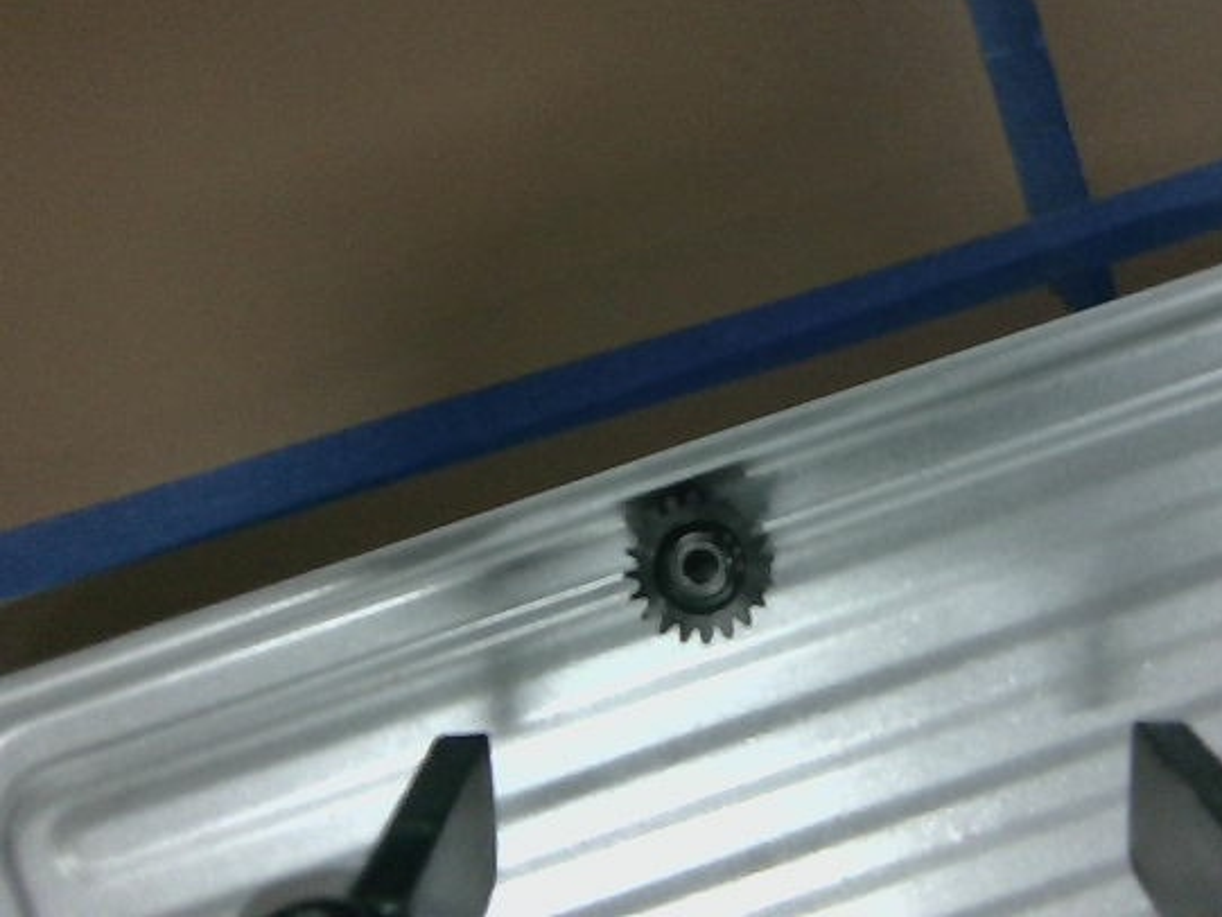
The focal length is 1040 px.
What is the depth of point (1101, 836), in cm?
16.3
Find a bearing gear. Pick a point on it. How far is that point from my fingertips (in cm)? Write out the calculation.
Where the fingertips would meet: at (806, 760), depth ≈ 16.0 cm
Bearing gear: at (705, 561), depth ≈ 16.0 cm
Forward = object depth − fingertip depth = 16.0 − 16.0 = 0.0 cm
Right of the fingertips ≈ -1.5 cm
Down from the fingertips ≈ -3.0 cm
Straight-line distance = √(forward² + right² + down²) = √(0.0² + (-1.5)² + (-3.0)²) = 3.4 cm
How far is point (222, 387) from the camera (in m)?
0.163
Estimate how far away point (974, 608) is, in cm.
16.2
